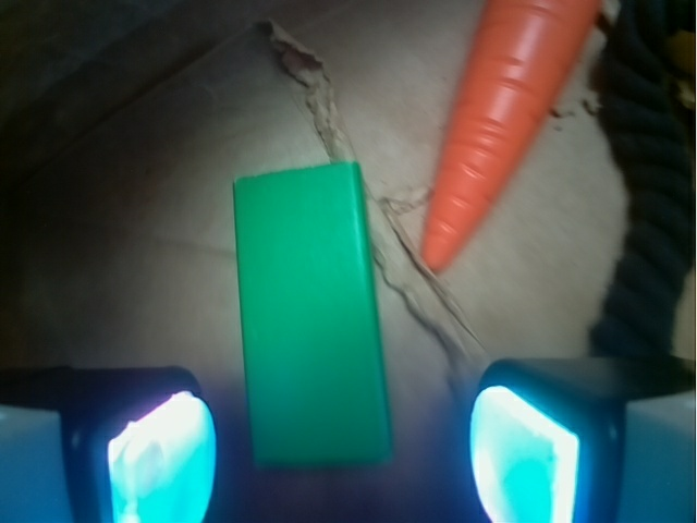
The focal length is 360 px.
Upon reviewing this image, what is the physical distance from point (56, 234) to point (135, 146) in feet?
0.106

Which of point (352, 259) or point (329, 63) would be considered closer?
point (352, 259)

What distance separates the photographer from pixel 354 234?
0.075m

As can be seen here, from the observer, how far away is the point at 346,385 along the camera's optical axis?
2.82 inches

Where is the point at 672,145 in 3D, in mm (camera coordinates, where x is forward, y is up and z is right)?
(88, 33, 94)

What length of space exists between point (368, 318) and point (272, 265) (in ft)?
0.075

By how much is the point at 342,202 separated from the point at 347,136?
0.102 ft

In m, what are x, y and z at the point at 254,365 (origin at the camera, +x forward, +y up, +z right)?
(0.074, -0.020, -0.016)

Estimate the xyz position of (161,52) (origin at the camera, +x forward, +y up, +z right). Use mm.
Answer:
(97, 61, -48)

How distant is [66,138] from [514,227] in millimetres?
126

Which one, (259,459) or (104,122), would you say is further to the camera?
(104,122)

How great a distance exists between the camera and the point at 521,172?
9.9cm

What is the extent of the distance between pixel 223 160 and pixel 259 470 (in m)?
0.079

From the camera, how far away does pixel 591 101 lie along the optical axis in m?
0.103

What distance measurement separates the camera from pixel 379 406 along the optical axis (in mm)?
71

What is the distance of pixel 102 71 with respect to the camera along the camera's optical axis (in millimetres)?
93

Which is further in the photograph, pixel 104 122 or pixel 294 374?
pixel 104 122

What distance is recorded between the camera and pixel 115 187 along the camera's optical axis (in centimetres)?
9.5

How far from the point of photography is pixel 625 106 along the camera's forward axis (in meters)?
0.094

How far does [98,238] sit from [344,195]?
6.8 centimetres

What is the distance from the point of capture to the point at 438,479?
0.269 ft
